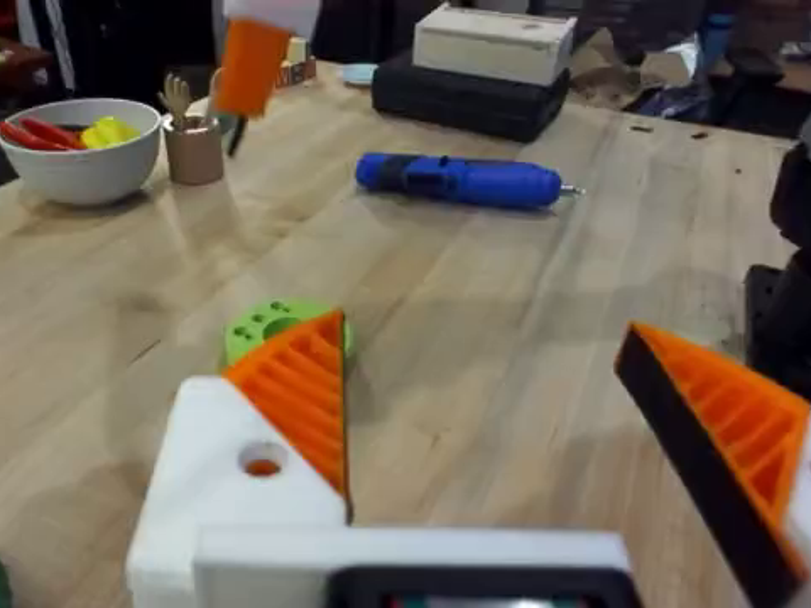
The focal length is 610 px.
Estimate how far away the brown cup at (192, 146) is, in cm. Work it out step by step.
Actual span ≈ 7.1 cm
Endpoints: (192, 115), (192, 184)
Span in pixels = 184 - 115 = 69 px
Distance = focal length * actual span / span in pixels = 610 * 7.1 / 69 = 62.8 cm
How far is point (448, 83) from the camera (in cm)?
78.9
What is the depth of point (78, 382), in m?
0.411
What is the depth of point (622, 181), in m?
0.691
